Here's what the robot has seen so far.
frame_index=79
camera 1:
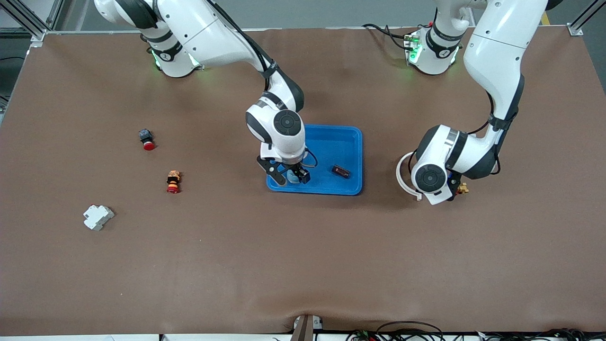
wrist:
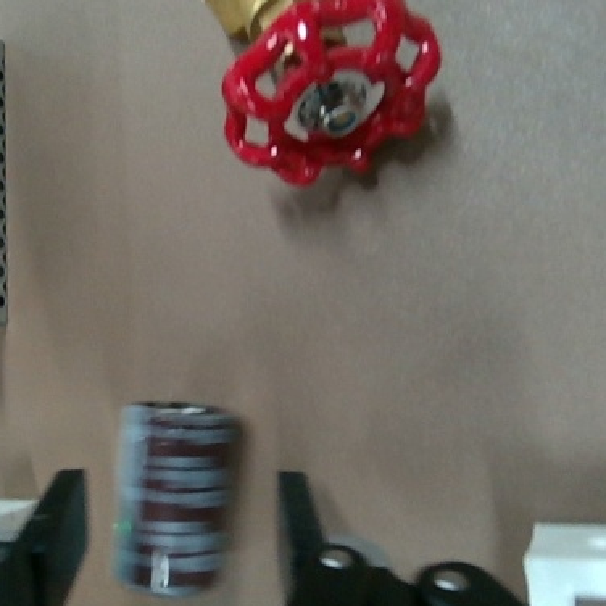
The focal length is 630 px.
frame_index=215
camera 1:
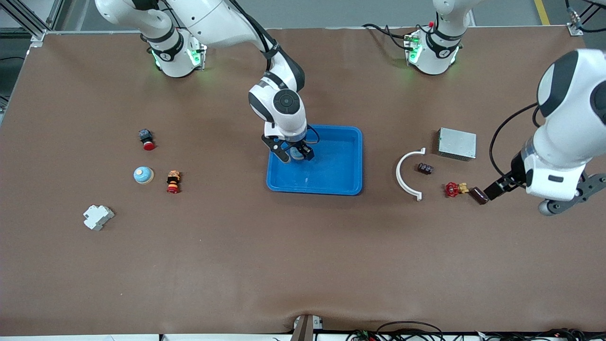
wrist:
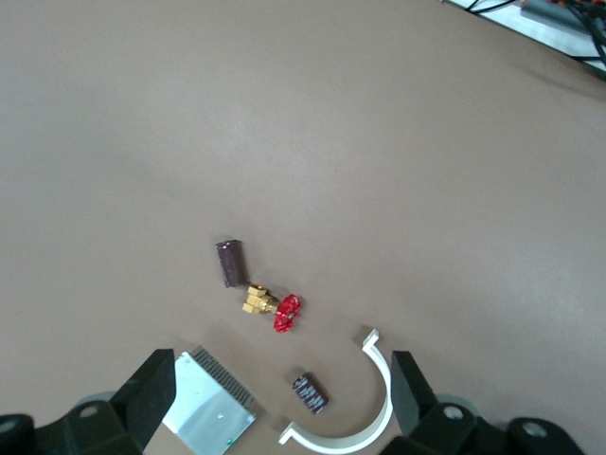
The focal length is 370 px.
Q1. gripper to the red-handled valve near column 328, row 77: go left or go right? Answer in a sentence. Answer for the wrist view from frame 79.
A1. I'd say right.

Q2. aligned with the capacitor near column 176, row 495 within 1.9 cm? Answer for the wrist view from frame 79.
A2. Yes

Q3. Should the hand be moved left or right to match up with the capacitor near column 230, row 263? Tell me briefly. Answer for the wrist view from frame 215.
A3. left

